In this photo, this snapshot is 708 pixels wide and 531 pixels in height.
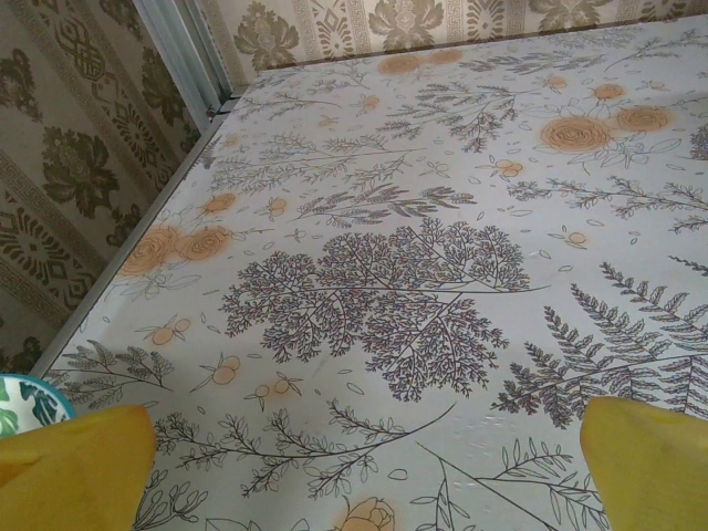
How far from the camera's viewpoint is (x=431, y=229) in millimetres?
237

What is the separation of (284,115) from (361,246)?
181 mm

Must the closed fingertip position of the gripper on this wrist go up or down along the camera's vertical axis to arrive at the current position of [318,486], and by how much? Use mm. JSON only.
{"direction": "down", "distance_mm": 47}

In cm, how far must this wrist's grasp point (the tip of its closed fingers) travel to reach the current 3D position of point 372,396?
8.7

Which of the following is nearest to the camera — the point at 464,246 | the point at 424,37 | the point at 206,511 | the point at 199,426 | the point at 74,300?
the point at 206,511

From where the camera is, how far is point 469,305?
199 mm

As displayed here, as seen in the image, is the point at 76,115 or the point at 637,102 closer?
the point at 637,102

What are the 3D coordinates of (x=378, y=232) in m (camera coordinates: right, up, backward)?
(0.012, 0.019, -0.243)

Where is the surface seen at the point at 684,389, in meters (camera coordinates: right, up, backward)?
(0.119, -0.045, -0.156)

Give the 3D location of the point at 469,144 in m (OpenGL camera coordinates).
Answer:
(0.074, 0.080, -0.283)

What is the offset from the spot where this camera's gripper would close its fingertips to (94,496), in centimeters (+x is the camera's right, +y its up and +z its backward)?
(-4.9, -0.7, 1.8)

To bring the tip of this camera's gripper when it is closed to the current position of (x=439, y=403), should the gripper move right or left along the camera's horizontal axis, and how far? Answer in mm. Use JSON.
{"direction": "right", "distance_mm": 31}

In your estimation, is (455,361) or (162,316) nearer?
(455,361)

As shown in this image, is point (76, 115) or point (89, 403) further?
point (76, 115)

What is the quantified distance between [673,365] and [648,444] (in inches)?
4.51

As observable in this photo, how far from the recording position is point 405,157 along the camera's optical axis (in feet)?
0.94

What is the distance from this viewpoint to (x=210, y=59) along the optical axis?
0.44 metres

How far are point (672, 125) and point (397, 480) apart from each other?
25.9cm

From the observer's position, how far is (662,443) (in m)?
0.07

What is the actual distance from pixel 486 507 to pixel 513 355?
0.06m

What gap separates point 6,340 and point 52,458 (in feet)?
0.90

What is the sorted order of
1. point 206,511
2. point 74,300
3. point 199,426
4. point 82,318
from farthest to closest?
point 74,300 > point 82,318 > point 199,426 > point 206,511

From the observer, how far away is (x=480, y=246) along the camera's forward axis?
22.2 centimetres

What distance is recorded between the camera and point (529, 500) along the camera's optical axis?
142 millimetres

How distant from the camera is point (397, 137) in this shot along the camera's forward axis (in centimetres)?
30.6

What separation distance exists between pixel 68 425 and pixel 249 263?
16.8 centimetres

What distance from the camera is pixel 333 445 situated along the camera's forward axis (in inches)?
6.60
